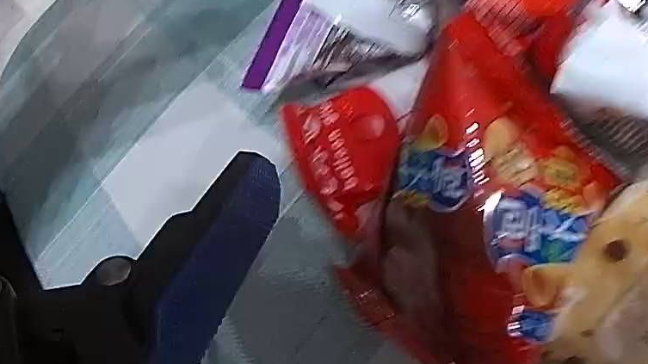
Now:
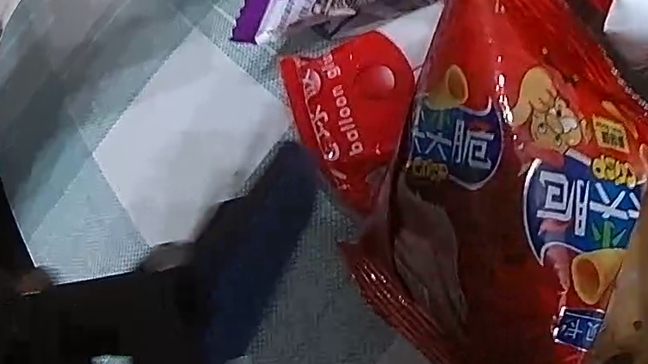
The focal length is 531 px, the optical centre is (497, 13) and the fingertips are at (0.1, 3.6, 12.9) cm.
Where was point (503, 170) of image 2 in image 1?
[471, 198]
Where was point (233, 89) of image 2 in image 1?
[236, 129]
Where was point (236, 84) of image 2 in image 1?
[238, 126]
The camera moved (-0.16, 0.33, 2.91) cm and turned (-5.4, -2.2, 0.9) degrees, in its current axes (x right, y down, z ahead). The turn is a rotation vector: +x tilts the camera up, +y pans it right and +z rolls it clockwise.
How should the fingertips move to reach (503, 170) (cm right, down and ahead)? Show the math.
In image 1: (471, 198)
Lens distortion: too large to triangulate
Depth by eye ≈ 9.3 cm
Right of the camera = (x - centre x) × depth / focal length = (503 - 497) × 9.3 / 531 = 0.1 cm
Down from the camera = (y - centre y) × depth / focal length = (170 - 13) × 9.3 / 531 = 2.7 cm
Offset = (right, down, depth) - fingertips = (0.1, 2.7, 9.3) - (0.1, 3.6, 12.9) = (0.0, -0.9, -3.6) cm
Would the fingertips close on that exact spot? maybe
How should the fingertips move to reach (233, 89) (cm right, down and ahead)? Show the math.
In image 1: (236, 129)
Lens distortion: too large to triangulate
Depth by eye ≈ 19.3 cm
Right of the camera ≈ -10.6 cm
Down from the camera ≈ 3.0 cm
Offset = (right, down, depth) - fingertips = (-10.6, 3.0, 19.3) - (0.1, 3.6, 12.9) = (-10.7, -0.6, 6.4) cm
Would the fingertips close on that exact spot? no
